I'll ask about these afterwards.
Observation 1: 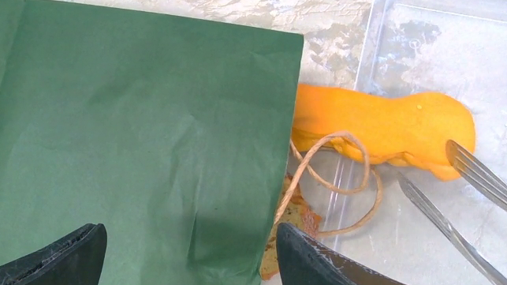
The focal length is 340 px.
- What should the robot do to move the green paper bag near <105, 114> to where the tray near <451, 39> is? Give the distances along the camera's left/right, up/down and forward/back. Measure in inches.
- right: 12.2 inches / up: 3.6 inches / forward: 3.7 inches
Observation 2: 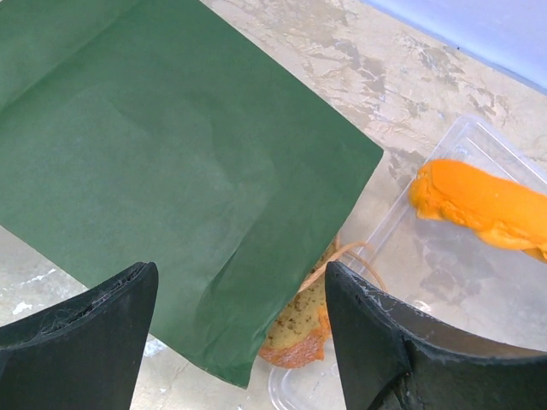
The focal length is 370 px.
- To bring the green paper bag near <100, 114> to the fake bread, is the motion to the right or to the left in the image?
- right
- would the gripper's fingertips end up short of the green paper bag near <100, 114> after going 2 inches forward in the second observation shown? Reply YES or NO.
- YES
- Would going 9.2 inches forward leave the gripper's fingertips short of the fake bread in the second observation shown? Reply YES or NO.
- NO
